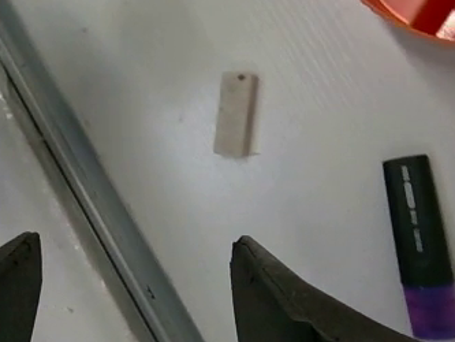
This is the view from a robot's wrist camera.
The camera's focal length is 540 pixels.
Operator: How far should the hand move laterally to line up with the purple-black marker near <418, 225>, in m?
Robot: 0.151 right
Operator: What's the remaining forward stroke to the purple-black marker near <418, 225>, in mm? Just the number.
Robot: 90
